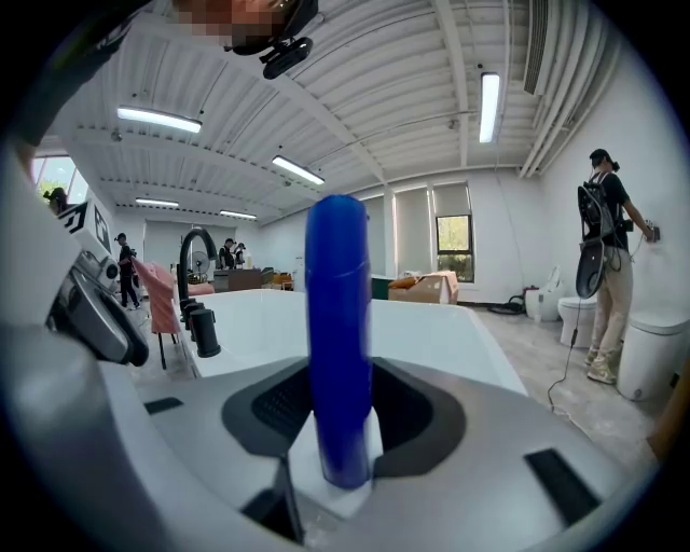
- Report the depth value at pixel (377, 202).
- 3831 millimeters
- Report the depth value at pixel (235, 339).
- 1029 millimeters
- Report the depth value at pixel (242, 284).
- 1973 millimeters
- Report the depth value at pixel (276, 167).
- 2925 millimeters
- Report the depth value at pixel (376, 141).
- 2326 millimeters
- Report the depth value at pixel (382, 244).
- 3817 millimeters
